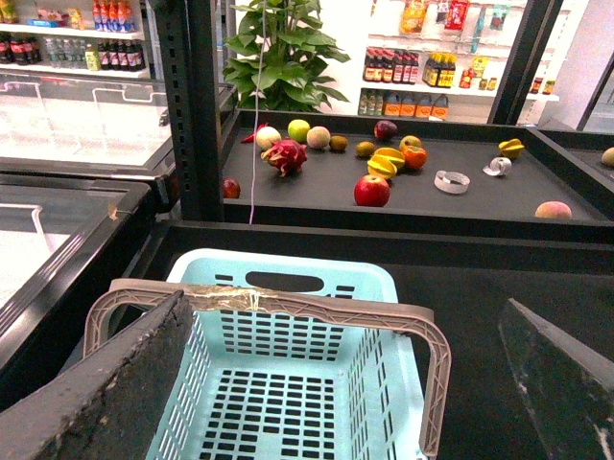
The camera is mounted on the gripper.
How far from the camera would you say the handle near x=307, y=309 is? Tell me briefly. 0.288 m or so.
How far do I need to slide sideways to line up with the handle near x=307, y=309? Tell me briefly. From here, 0.010 m to the left.
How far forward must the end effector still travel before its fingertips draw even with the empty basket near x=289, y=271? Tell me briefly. 0.358 m ahead.
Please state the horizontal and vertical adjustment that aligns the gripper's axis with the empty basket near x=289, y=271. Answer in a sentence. To center the empty basket near x=289, y=271 on the tool axis, the gripper moves 0.034 m to the left and 0.244 m down.
